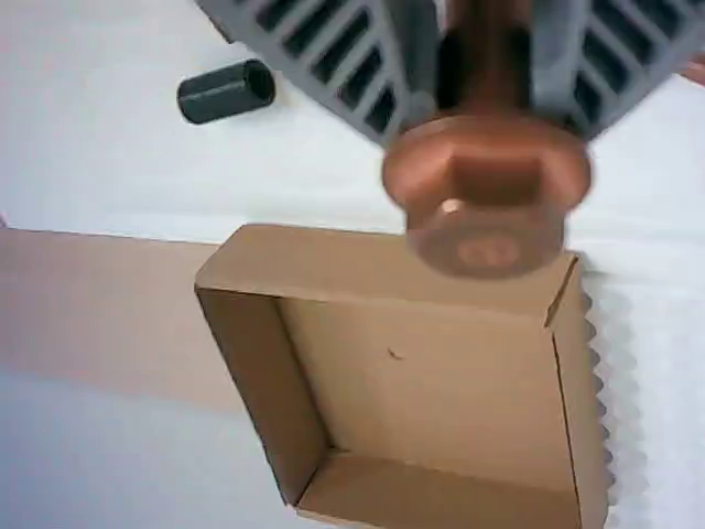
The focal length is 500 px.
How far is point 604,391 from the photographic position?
0.404 meters

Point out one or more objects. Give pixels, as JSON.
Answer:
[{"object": "open cardboard box", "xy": [266, 376]}]
